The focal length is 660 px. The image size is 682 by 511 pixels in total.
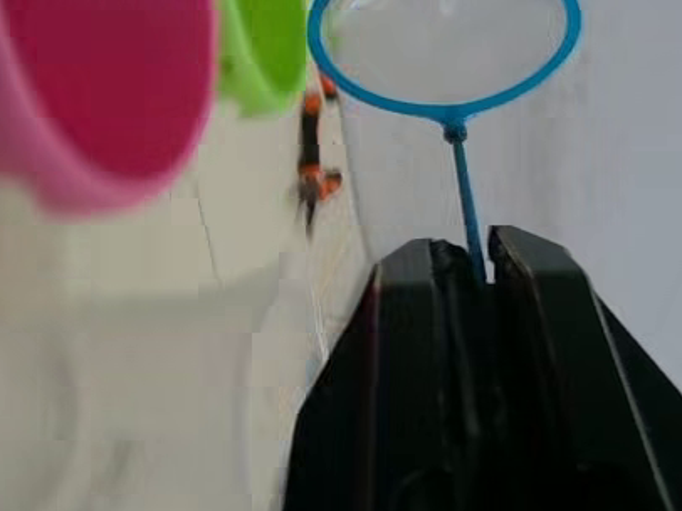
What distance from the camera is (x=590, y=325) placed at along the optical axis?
66mm

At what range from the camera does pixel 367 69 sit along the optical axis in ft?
0.561

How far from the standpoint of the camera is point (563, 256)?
76 mm

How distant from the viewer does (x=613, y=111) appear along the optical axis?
2.268ft

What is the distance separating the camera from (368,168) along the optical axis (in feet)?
2.452

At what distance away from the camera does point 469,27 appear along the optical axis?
173 millimetres

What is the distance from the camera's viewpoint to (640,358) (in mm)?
64

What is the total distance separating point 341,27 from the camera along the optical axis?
18.0 centimetres
